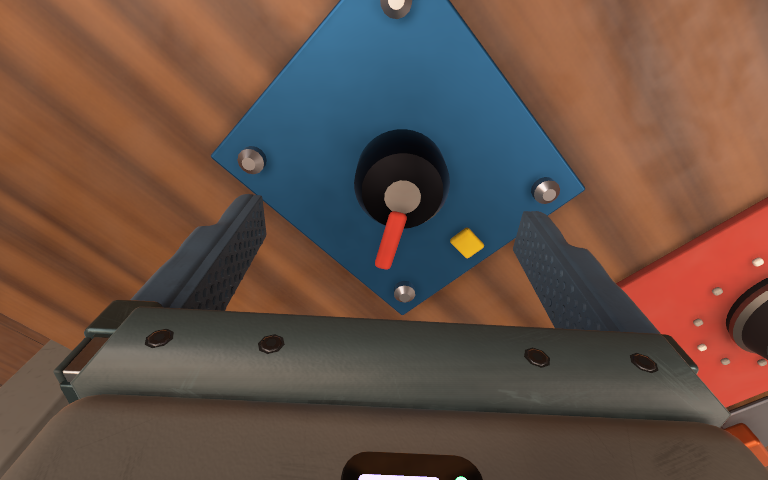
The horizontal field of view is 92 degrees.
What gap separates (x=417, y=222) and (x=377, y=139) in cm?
5.4

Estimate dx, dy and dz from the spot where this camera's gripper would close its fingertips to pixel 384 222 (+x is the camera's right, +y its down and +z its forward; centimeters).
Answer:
(-0.3, -0.3, 5.5)

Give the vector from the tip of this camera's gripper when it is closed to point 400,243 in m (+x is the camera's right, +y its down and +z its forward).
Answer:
(0.008, 0.010, 0.098)

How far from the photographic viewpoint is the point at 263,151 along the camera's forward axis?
0.753 ft

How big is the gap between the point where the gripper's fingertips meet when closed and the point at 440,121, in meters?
0.088

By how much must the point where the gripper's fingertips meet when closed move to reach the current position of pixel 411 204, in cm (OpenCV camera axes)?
(1.2, -1.2, 4.3)

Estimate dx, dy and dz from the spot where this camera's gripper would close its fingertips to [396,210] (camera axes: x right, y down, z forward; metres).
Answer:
(0.003, -0.009, 0.045)

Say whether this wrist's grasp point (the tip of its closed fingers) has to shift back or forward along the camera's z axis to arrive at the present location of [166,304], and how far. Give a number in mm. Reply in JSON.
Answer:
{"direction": "back", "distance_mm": 68}

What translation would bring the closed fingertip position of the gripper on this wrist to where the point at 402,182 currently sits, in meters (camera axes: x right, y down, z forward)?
(0.006, -0.023, 0.037)

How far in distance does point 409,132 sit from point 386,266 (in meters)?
0.079

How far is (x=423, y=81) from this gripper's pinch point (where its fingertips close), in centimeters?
9.4

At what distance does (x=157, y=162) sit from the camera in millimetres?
243

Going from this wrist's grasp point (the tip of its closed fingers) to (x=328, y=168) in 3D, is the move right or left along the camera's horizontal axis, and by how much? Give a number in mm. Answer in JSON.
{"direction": "left", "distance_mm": 38}

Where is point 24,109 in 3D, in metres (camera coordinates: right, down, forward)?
(-0.218, -0.079, 0.227)

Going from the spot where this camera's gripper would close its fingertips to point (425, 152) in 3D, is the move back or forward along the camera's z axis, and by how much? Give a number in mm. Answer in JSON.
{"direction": "forward", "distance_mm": 39}

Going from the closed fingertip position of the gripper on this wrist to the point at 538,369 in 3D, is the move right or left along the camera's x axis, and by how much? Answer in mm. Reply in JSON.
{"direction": "right", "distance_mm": 25}

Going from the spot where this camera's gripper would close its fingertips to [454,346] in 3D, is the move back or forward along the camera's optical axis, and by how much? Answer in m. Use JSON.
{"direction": "back", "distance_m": 0.091}

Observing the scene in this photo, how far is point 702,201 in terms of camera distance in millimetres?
251

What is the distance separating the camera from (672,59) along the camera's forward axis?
207mm

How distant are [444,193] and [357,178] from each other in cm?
5.0
